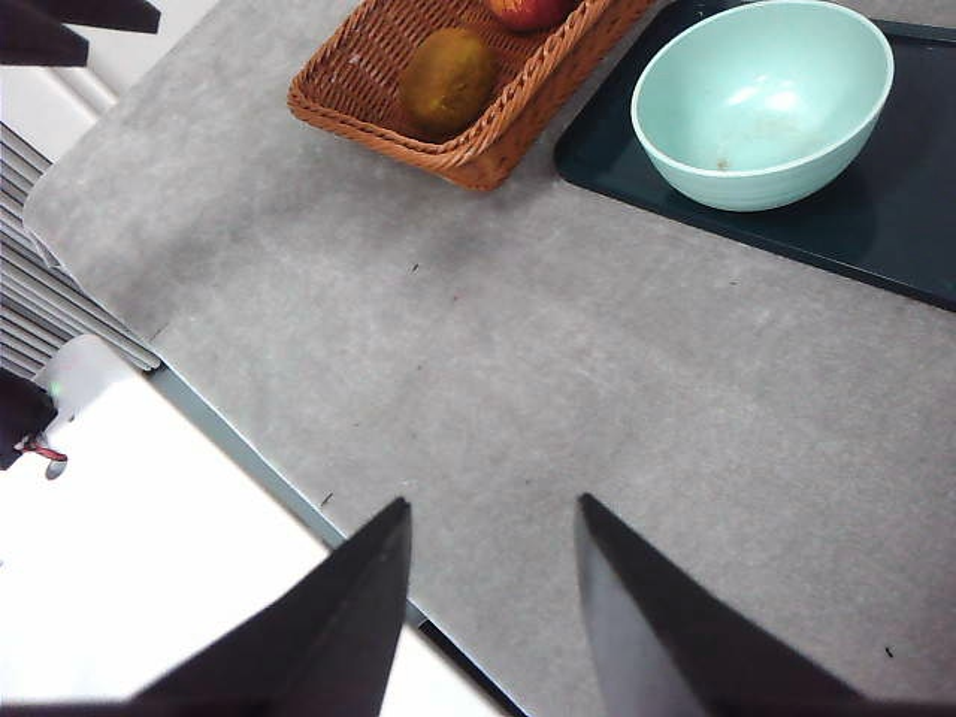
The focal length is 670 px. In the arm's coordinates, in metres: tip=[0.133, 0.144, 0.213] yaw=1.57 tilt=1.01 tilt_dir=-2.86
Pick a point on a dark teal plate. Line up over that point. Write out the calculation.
Dark teal plate: at (877, 227)
Where the gripper would land: (682, 676)
Error right in the image: about 0.124 m
Error up in the image: about 0.193 m
Image right, in the arm's axes = (cos(yaw), sin(yaw)) = (cos(1.57), sin(1.57)) = (0.001, 1.000)
Image up, in the arm's axes = (-sin(yaw), cos(yaw)) = (-1.000, 0.001)
Move = error right * image right + error up * image up = 0.124 * (0.001, 1.000) + 0.193 * (-1.000, 0.001) = (-0.193, 0.124) m
New position = tip + move = (0.133, 0.144) + (-0.193, 0.124) = (-0.060, 0.268) m
Length of the move = sqrt((-0.193)^2 + 0.124^2) = 0.229 m
Lined up already (within 0.02 m)? 0.229 >= 0.02, so no
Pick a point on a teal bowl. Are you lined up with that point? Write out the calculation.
Teal bowl: at (762, 100)
Where the gripper would land: (682, 676)
Error right in the image: about 0.092 m
Error up in the image: about 0.292 m
Image right, in the arm's axes = (cos(yaw), sin(yaw)) = (cos(1.57), sin(1.57)) = (0.001, 1.000)
Image up, in the arm's axes = (-sin(yaw), cos(yaw)) = (-1.000, 0.001)
Move = error right * image right + error up * image up = 0.092 * (0.001, 1.000) + 0.292 * (-1.000, 0.001) = (-0.292, 0.092) m
New position = tip + move = (0.133, 0.144) + (-0.292, 0.092) = (-0.159, 0.236) m
Length of the move = sqrt((-0.292)^2 + 0.092^2) = 0.306 m
Lined up (within 0.02 m)? 0.306 >= 0.02, so no
